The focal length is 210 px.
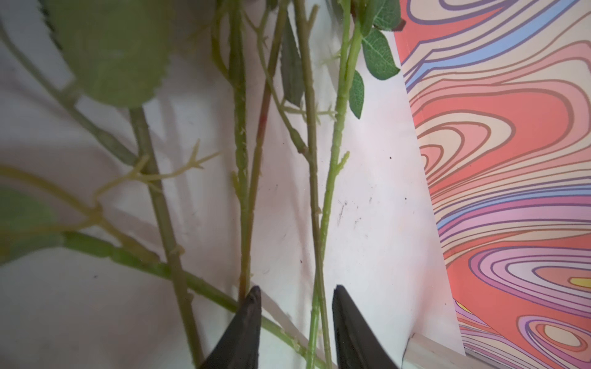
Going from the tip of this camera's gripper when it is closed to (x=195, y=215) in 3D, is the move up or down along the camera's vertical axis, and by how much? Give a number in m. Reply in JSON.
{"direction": "up", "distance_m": 0.036}

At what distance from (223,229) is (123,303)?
1.66 inches

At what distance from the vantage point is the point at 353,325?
6.9cm

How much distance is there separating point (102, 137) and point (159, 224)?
1.34 inches

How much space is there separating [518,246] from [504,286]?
131 mm

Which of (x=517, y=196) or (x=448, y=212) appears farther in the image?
(x=448, y=212)

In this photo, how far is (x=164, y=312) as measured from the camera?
83 mm

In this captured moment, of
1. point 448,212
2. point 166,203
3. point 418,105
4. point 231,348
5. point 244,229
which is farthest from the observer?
point 448,212

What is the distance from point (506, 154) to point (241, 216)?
15.26 inches

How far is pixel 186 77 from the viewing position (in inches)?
3.48

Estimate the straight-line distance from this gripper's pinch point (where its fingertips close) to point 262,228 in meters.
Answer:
0.04

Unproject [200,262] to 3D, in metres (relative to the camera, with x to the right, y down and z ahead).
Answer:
(-0.043, 0.034, 0.092)

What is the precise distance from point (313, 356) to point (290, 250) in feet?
0.26

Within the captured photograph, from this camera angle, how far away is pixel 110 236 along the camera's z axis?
0.07 meters

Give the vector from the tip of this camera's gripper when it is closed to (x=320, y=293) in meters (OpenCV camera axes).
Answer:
(0.017, 0.024, 0.051)

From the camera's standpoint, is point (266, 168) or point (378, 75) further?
point (378, 75)

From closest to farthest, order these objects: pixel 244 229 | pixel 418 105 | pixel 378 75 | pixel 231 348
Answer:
1. pixel 231 348
2. pixel 244 229
3. pixel 378 75
4. pixel 418 105

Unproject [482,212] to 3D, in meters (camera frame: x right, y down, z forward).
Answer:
(0.335, 0.053, 0.372)

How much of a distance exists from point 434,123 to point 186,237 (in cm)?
36.7

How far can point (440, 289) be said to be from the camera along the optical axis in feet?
1.33

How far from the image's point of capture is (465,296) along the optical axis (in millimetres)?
523

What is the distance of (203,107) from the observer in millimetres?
93

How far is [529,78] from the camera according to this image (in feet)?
0.79

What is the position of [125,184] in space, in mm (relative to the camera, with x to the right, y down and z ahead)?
(-62, 1, 74)

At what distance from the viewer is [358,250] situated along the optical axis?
190 millimetres

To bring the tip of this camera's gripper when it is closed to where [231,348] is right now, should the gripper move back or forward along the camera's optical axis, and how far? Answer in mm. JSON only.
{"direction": "back", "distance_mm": 34}

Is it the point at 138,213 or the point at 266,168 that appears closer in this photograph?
the point at 138,213
